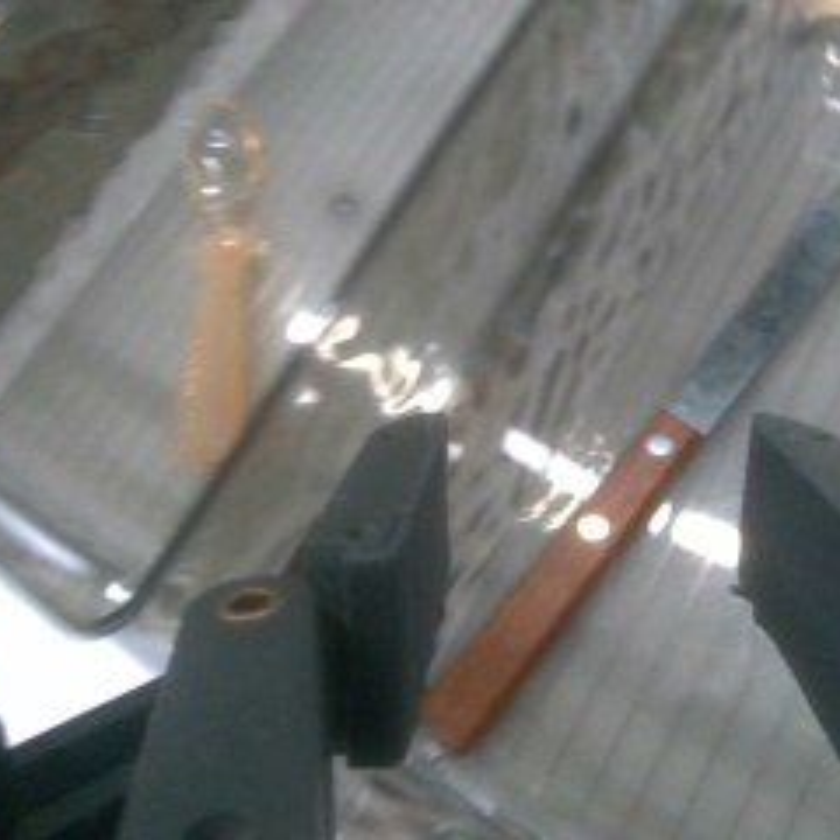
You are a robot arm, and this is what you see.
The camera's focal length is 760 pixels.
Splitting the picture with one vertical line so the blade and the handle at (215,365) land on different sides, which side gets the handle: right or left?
Left.
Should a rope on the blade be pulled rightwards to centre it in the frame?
No.
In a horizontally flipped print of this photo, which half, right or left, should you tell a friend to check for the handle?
Right.
